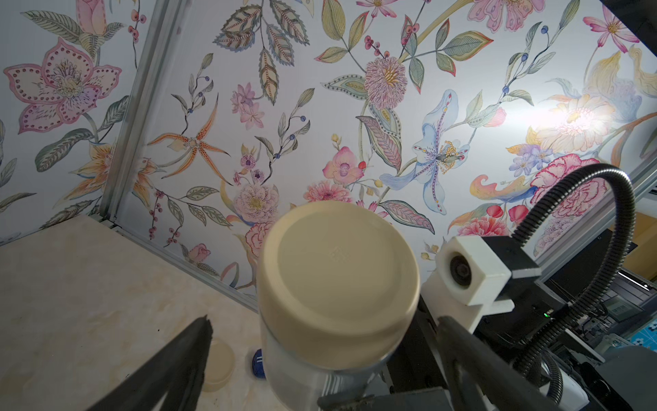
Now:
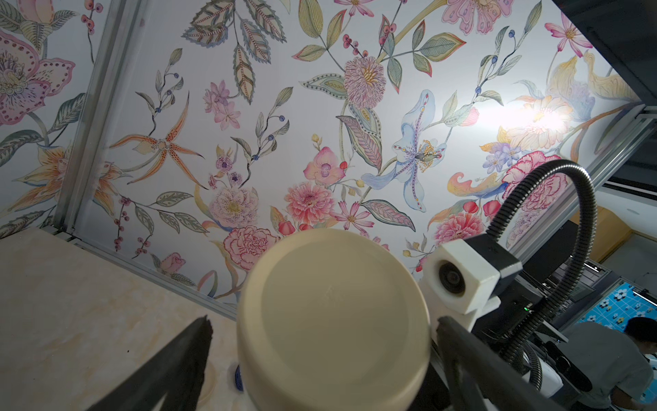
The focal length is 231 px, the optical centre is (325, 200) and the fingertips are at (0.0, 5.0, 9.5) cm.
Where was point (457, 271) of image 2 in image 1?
[466, 263]
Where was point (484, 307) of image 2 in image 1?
[492, 305]
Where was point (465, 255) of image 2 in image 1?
[477, 250]
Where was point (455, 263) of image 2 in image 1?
[465, 256]
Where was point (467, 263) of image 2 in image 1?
[477, 257]
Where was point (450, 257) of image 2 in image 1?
[461, 248]
